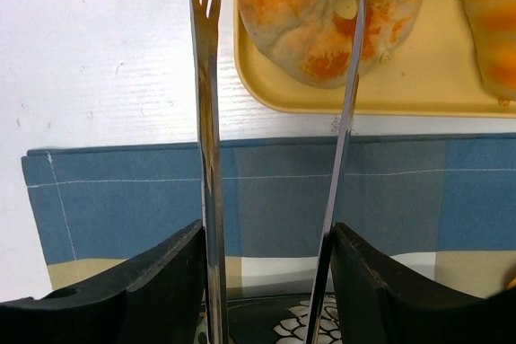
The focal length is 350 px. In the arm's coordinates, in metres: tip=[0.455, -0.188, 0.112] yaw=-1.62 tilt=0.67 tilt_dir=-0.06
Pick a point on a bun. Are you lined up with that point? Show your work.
Bun: pixel (296, 16)
Where the gripper would land if it went straight down: (274, 185)
Offset right in the image ≈ 0.012 m
Offset up in the image ≈ 0.095 m
Image right, in the arm's axes = (cos(yaw), sin(yaw)) = (cos(-1.62), sin(-1.62)) = (-0.049, -0.999)
Image up, in the arm's axes = (-sin(yaw), cos(yaw)) = (0.999, -0.049)
Move = offset right · image right + offset up · image up = 0.012 · (-0.049, -0.999) + 0.095 · (0.999, -0.049) = (0.094, -0.017) m
New position = tip + move = (0.455, -0.188) + (0.094, -0.017) = (0.549, -0.205) m
Distance to move = √(0.094² + (-0.017)²) = 0.096 m
Lined up (within 0.02 m)? 0.096 ≥ 0.02, so no
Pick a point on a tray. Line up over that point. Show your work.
Tray: pixel (422, 85)
Where the gripper would land if it went straight down: (274, 185)
Offset right in the image ≈ 0.092 m
Offset up in the image ≈ 0.065 m
Image right, in the arm's axes = (cos(yaw), sin(yaw)) = (cos(-1.62), sin(-1.62)) = (-0.049, -0.999)
Image up, in the arm's axes = (-sin(yaw), cos(yaw)) = (0.999, -0.049)
Move = offset right · image right + offset up · image up = 0.092 · (-0.049, -0.999) + 0.065 · (0.999, -0.049) = (0.060, -0.095) m
New position = tip + move = (0.455, -0.188) + (0.060, -0.095) = (0.515, -0.283) m
Distance to move = √(0.060² + (-0.095)²) = 0.112 m
Lined up before the move (within 0.02 m)? 0.112 ≥ 0.02, so no
